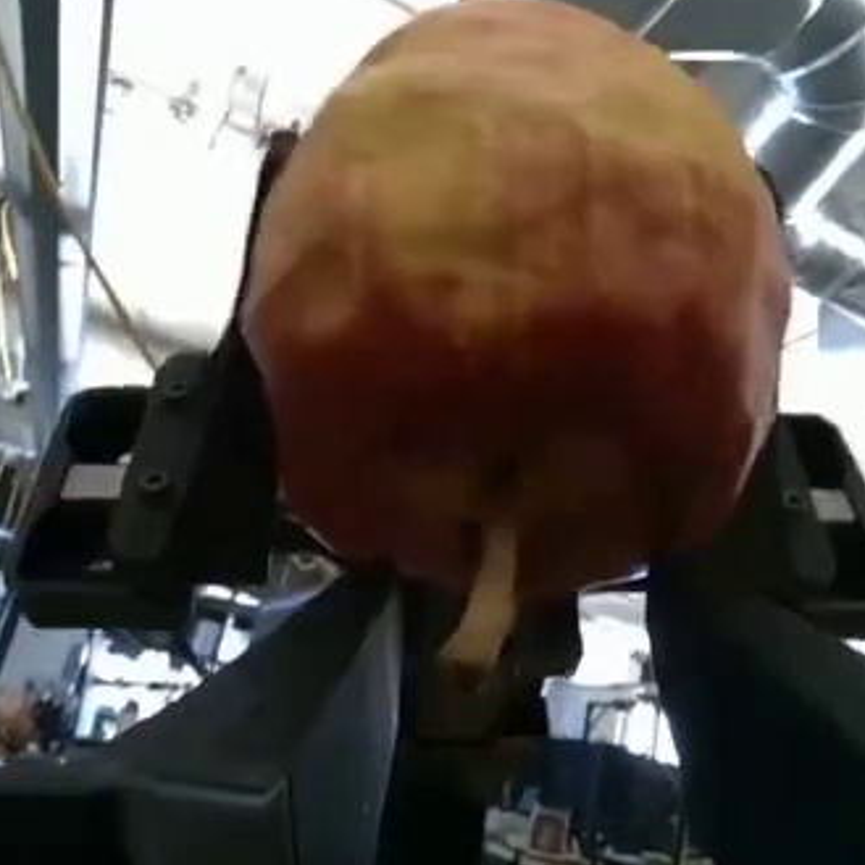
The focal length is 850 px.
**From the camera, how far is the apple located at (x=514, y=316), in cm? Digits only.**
8.7

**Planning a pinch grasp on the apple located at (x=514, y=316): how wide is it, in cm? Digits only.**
6.6

